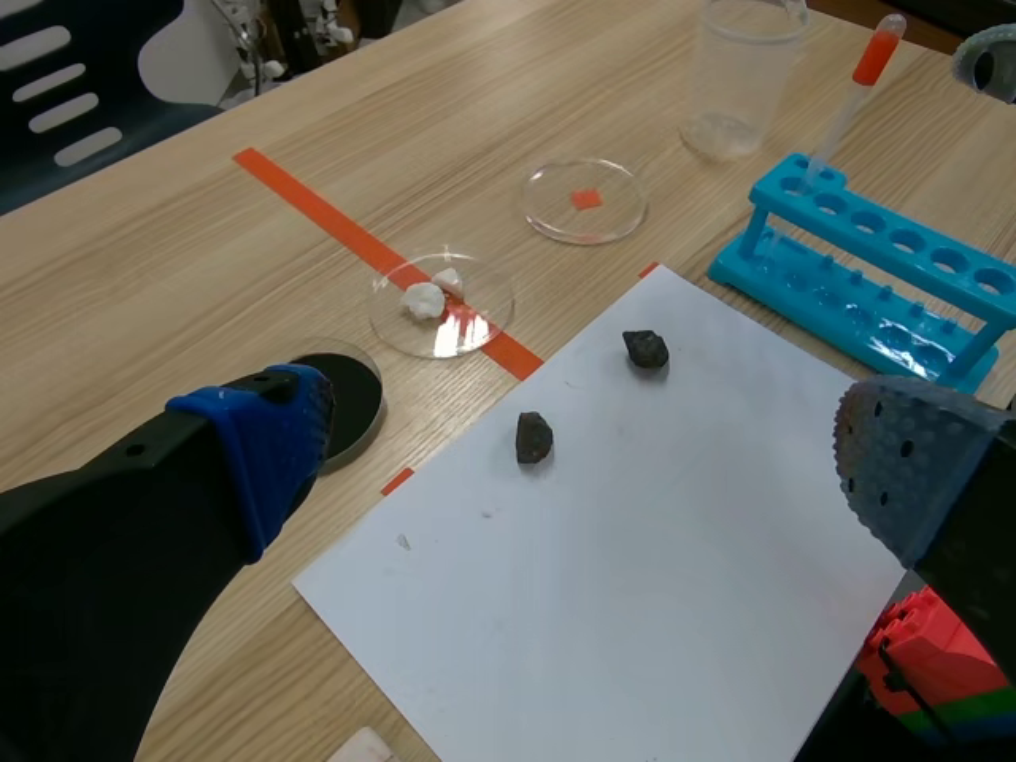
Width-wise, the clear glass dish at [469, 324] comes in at 9 cm.
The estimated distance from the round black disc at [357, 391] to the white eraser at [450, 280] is 10 cm.
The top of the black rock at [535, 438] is 2 cm above the table.
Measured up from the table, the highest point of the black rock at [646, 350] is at 2 cm.
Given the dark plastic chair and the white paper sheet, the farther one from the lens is the dark plastic chair.
